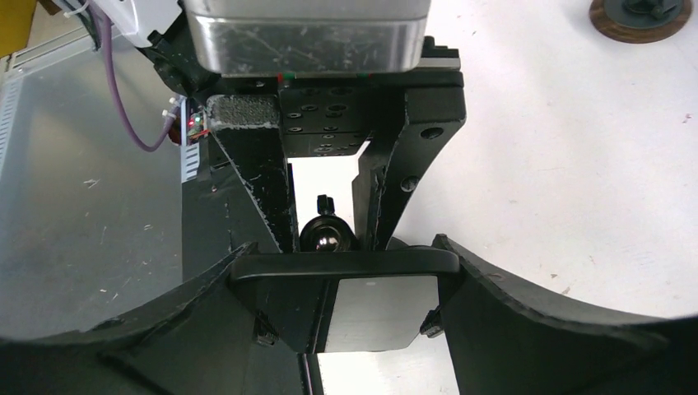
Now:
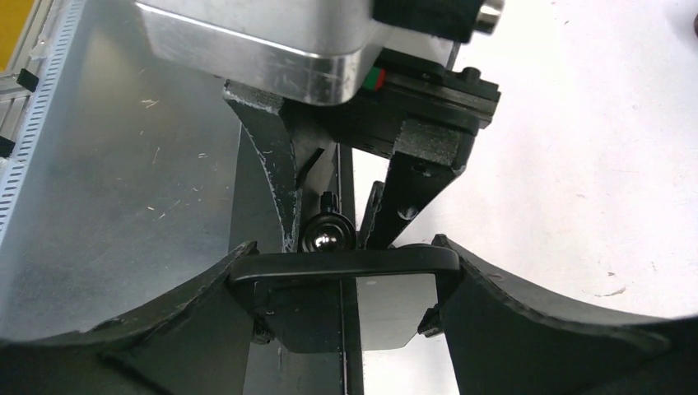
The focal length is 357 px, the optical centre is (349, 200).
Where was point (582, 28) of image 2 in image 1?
[489, 36]
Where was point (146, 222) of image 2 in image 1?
[100, 305]
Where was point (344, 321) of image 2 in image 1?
moved
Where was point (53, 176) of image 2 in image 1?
[2, 275]
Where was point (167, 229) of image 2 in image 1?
[121, 309]
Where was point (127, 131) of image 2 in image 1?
[72, 215]
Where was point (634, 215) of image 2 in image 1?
[566, 211]
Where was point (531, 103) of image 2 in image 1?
hidden
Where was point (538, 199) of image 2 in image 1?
[474, 212]
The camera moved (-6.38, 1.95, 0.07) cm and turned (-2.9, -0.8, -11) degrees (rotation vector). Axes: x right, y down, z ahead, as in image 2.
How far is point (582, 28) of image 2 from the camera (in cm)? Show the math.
Match in image 1: (489, 36)
Lens distortion: small
With the camera's turn undone = (489, 36) rotated by (2.9, 0.8, 11) degrees = (529, 44)
Shift in x = 529 - 582 = -53 px
Pixels from centre = 529 - 349 = 180 px
Depth = (focal length * move right - pixels from centre * move ahead) / shift = (357 * (-6.38) - 180 * 0.07) / (-53) = (-2277.66 - 12.6) / (-53) = -2290.26 / (-53) = 43.2 cm
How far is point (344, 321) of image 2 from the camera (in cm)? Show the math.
Match in image 1: it moved, so can't triangulate
Depth ≈ 13.7 cm
